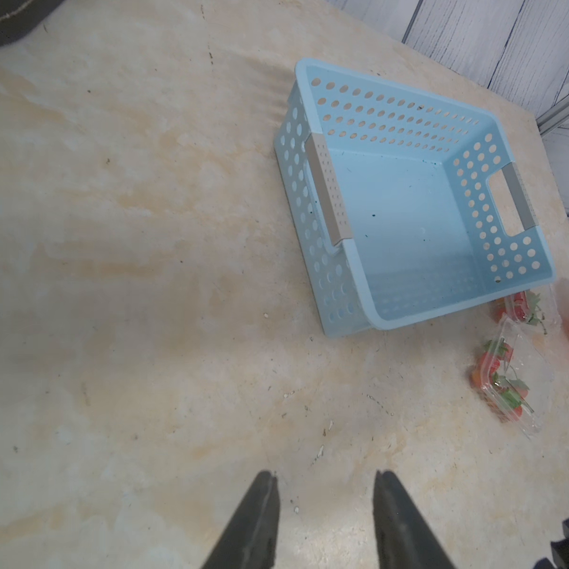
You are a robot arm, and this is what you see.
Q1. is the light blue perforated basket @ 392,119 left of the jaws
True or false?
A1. false

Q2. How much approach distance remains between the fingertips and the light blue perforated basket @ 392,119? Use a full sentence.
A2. In the pointing direction, the distance still to close between the jaws and the light blue perforated basket @ 392,119 is 32.1 cm.

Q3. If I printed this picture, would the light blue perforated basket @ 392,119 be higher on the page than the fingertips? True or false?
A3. True.

